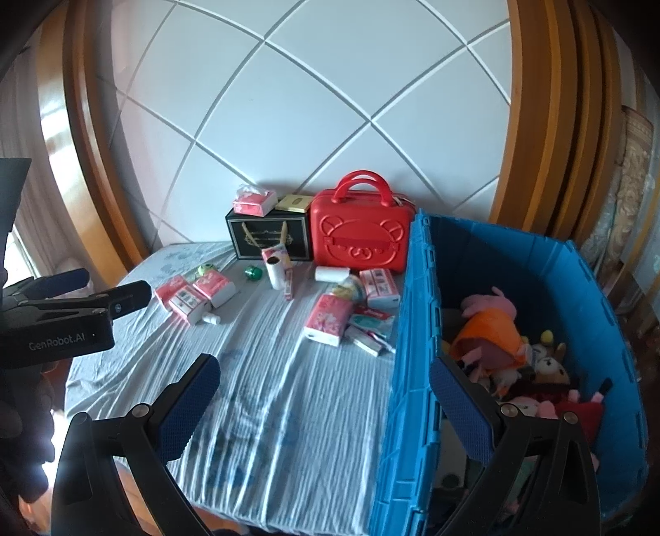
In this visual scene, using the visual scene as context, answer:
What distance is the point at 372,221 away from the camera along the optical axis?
2.133 ft

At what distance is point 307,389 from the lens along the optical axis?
20.61 inches

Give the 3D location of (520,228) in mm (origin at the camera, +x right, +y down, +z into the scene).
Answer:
(673, -185, 673)

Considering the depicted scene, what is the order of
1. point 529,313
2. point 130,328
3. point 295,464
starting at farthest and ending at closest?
point 130,328, point 529,313, point 295,464

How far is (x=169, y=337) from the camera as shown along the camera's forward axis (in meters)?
0.64

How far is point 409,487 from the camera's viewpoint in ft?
0.51

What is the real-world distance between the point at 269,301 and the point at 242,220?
0.901ft

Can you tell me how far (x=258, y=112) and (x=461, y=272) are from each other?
735mm

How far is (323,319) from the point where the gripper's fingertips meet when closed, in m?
0.47

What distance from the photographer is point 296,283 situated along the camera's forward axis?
77.8 centimetres

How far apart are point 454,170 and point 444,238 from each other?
1.275 ft

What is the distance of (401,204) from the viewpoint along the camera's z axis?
25.08 inches

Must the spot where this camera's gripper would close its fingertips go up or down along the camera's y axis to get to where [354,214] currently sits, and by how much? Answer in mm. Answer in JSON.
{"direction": "up", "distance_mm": 214}

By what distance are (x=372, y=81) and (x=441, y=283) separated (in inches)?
23.44

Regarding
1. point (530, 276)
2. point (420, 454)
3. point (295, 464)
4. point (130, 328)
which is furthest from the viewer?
point (130, 328)

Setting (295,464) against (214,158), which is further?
(214,158)

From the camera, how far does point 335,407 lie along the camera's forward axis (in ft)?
1.61

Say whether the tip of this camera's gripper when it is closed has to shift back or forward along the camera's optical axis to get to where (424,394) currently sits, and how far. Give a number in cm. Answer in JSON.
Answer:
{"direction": "forward", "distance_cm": 8.3}

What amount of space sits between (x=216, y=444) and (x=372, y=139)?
0.90m

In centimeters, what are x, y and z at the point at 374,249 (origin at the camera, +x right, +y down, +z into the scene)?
(13.8, -9.0, 70.2)

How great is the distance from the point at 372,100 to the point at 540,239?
1.912 feet

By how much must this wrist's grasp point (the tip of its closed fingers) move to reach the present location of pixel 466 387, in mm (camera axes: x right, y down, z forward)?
(54, 4, -48)

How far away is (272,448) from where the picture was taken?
0.42m

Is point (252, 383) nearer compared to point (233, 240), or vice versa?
point (252, 383)

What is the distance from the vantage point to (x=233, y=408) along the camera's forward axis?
0.49 m

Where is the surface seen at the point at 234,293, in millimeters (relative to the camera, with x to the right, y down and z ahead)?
(-279, 36, 749)

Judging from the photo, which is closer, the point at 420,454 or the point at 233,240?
the point at 420,454
